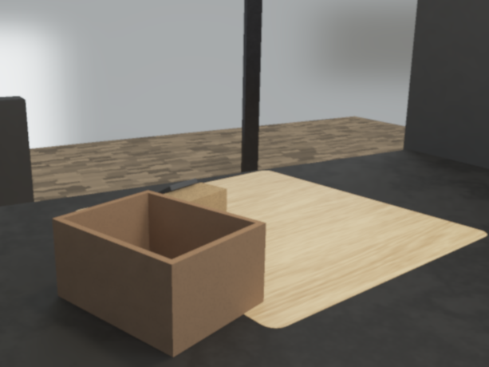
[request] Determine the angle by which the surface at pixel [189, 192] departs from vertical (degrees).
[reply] 90°
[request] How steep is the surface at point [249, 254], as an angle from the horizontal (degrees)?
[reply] 90°
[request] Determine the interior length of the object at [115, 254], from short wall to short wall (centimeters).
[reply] 13 centimetres
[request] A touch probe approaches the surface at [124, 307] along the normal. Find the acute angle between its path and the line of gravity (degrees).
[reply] 90°
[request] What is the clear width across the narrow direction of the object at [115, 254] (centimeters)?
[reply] 10 centimetres
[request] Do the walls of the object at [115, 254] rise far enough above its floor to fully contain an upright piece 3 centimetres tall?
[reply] Yes
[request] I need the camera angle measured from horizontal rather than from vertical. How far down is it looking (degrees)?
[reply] 16°
